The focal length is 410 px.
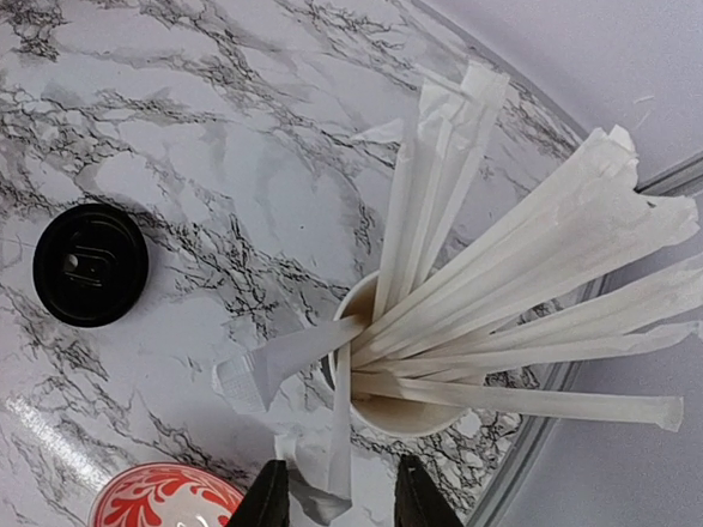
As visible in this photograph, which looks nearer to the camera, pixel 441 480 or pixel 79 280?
pixel 79 280

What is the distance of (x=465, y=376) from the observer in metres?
0.185

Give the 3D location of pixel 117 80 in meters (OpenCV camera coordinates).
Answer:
(-0.211, -0.167, 0.309)

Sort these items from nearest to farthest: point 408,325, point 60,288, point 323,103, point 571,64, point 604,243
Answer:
point 604,243 < point 408,325 < point 60,288 < point 323,103 < point 571,64

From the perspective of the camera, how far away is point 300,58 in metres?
0.359

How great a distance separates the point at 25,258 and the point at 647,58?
0.615m

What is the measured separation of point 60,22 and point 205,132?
0.236 metres

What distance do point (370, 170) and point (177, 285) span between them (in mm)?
183

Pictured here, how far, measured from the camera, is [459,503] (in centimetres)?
29.4

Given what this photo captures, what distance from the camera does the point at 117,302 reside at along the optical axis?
0.254m

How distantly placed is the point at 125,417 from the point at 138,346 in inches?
2.09

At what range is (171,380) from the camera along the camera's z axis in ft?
0.874

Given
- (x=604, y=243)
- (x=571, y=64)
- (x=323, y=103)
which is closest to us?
(x=604, y=243)

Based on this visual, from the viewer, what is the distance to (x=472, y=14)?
419 mm

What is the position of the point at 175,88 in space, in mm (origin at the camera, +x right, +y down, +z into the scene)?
(-155, -156, 321)

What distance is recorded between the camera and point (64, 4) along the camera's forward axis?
0.314 metres

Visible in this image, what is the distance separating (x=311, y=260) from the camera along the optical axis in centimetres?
31.4

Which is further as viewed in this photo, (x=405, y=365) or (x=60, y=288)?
(x=60, y=288)

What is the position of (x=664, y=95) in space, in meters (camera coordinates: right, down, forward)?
(0.349, -0.187, 0.343)

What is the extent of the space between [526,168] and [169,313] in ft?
1.176

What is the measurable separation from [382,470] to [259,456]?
9.4cm

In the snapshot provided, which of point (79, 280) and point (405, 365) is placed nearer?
point (405, 365)

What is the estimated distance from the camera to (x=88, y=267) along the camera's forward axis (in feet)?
0.860
